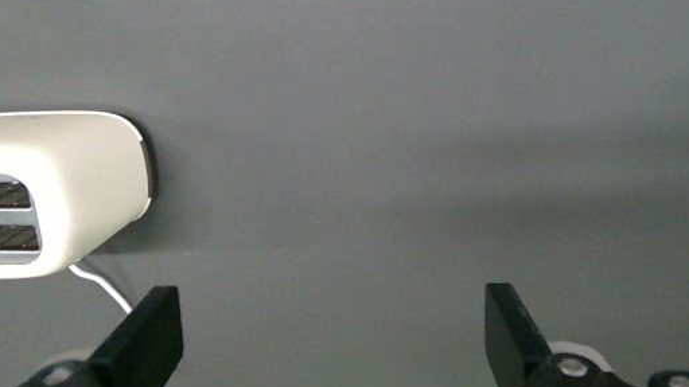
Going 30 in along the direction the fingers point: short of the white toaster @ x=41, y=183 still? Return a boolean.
False
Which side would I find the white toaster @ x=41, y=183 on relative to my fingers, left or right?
left
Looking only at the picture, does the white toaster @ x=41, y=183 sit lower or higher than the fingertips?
Higher
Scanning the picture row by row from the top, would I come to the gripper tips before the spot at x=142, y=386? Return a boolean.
True
